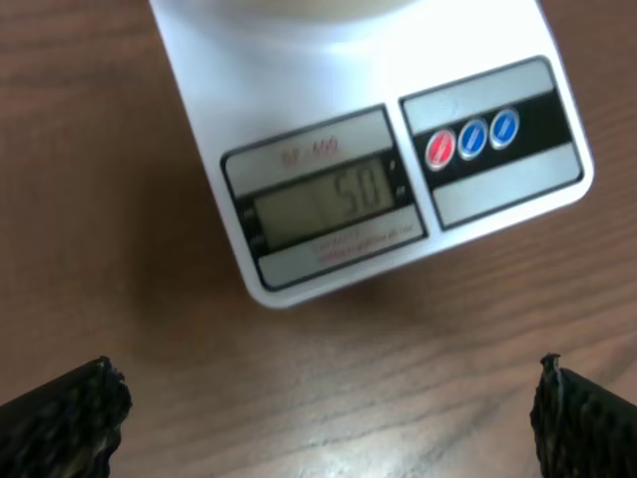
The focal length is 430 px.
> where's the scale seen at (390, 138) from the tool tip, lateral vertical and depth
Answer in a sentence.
For the tool tip to get to the scale seen at (390, 138), move it 23mm to the right, 34mm up and 96mm forward.
